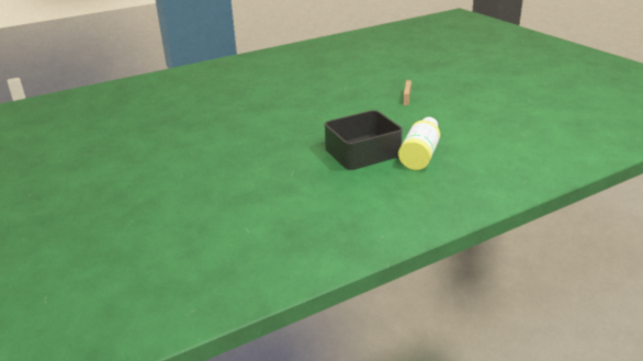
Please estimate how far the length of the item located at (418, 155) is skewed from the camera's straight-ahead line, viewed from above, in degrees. roughly 23°
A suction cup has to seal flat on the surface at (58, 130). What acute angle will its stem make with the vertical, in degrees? roughly 0°
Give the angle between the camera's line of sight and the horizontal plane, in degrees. roughly 32°
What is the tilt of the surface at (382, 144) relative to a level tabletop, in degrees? roughly 90°
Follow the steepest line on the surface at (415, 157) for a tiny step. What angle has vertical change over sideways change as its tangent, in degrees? roughly 90°
